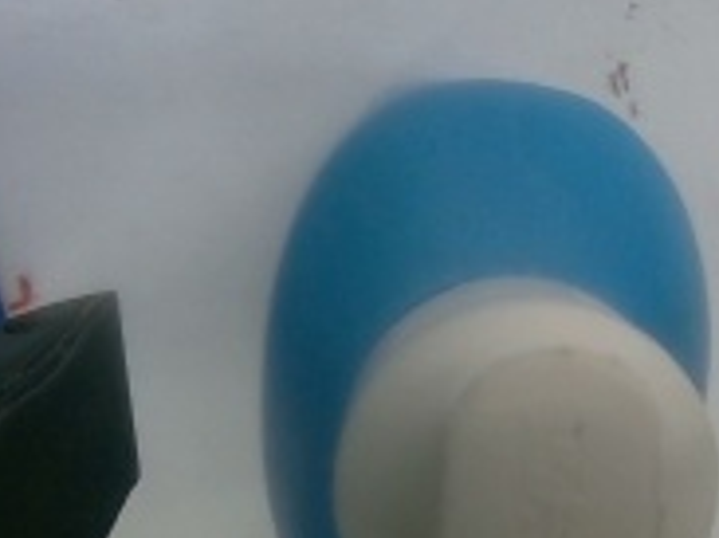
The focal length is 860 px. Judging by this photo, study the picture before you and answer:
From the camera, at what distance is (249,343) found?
26.2 cm

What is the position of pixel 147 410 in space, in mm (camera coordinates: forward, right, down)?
(267, -64, 43)

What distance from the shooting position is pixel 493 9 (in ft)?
0.796

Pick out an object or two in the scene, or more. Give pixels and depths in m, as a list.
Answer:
- bottle (481, 390): 0.063 m

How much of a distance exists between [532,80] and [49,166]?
142 millimetres

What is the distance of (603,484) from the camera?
62mm

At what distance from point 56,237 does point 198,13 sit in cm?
7.7

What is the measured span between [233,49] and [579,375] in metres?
0.205

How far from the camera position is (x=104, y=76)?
0.816ft

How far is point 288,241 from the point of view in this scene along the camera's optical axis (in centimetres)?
25.3

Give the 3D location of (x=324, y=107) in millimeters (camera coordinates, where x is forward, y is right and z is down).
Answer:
(249, -10, -47)

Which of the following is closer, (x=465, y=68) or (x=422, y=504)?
(x=422, y=504)

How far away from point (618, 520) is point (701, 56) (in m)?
0.214

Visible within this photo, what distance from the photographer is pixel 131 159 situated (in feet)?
0.829

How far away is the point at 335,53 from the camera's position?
0.246 meters

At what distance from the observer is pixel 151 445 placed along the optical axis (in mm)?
269

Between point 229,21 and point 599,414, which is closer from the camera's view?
point 599,414
